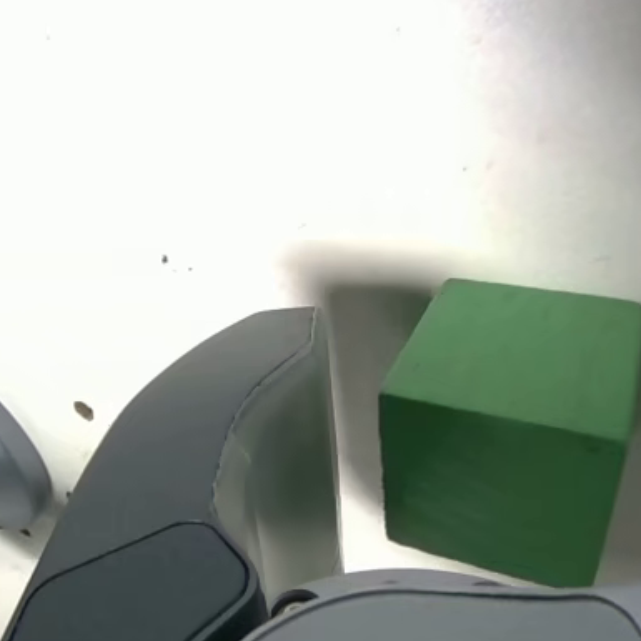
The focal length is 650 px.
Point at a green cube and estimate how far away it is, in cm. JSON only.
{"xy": [508, 397], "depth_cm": 10.6}
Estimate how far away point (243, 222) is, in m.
0.151
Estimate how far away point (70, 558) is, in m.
0.073
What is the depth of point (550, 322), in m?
0.120
